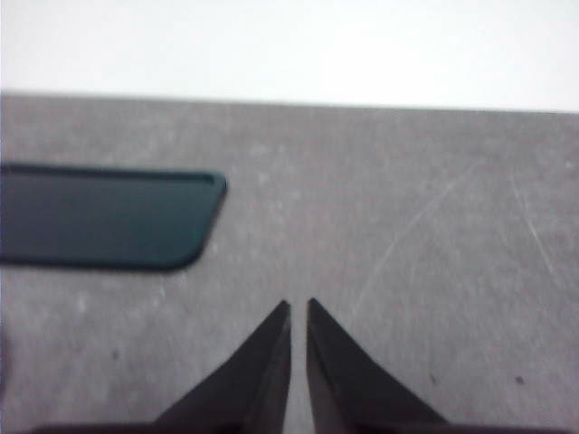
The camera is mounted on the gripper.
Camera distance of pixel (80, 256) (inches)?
13.0

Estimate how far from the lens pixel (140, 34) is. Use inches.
26.0

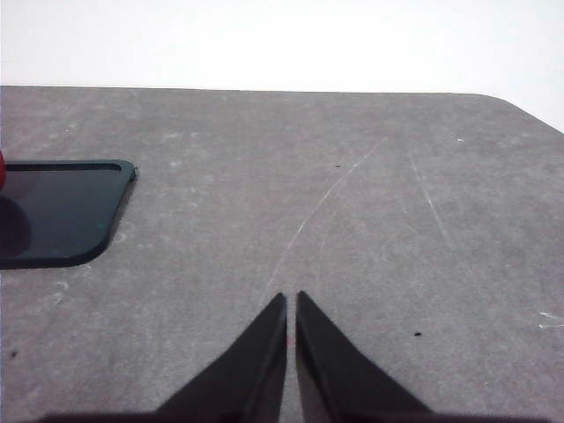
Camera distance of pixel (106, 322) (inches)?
10.2

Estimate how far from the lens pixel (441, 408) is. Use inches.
8.8

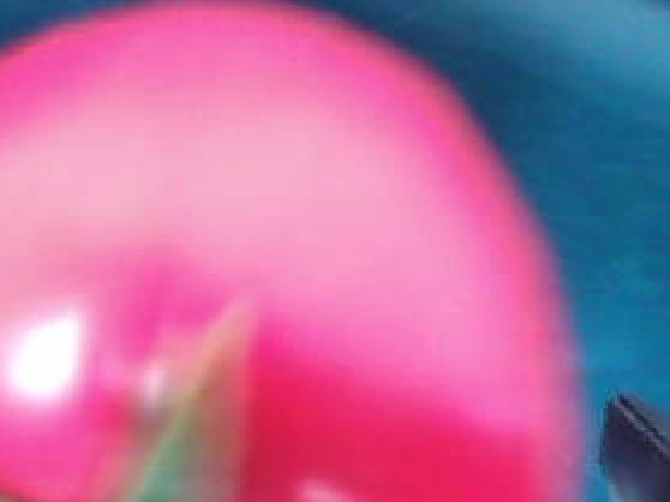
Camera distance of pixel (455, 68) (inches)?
5.6

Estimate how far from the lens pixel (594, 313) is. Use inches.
5.9

